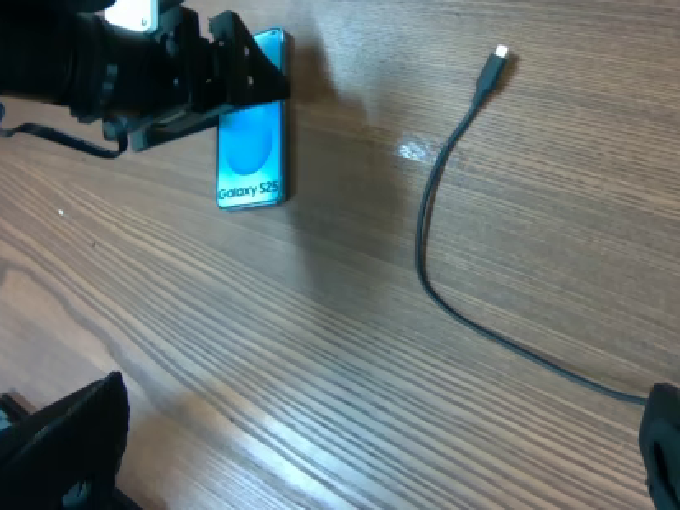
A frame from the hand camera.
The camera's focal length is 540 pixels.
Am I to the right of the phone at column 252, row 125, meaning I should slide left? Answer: yep
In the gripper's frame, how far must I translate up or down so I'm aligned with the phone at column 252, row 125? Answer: down by 1.6 inches
